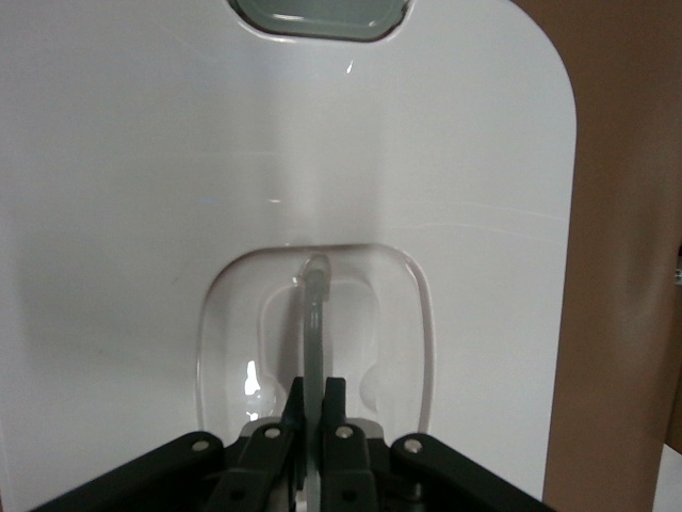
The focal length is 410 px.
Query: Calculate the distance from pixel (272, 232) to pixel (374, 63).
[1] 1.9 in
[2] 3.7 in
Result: [2]
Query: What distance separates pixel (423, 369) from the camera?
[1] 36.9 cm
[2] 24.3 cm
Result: [2]
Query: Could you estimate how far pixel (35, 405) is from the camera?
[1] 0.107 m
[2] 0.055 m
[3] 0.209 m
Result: [3]
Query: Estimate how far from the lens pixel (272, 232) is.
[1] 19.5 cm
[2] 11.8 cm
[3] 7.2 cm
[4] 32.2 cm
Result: [1]
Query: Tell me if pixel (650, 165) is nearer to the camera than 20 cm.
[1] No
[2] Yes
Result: [1]
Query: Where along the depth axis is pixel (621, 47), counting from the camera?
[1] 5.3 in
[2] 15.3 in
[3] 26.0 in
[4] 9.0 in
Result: [2]
